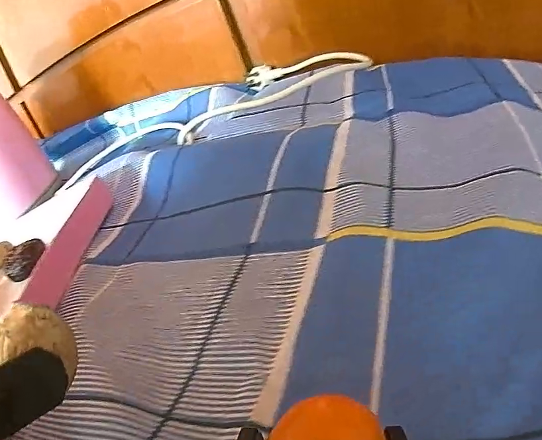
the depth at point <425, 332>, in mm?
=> 143 millimetres.
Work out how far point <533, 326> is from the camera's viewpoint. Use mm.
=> 127 millimetres.
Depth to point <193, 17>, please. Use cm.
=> 47.0 centimetres.
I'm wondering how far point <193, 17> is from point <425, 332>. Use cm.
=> 47.4 centimetres.
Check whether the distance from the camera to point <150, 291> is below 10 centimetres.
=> No.
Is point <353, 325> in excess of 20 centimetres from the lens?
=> No.
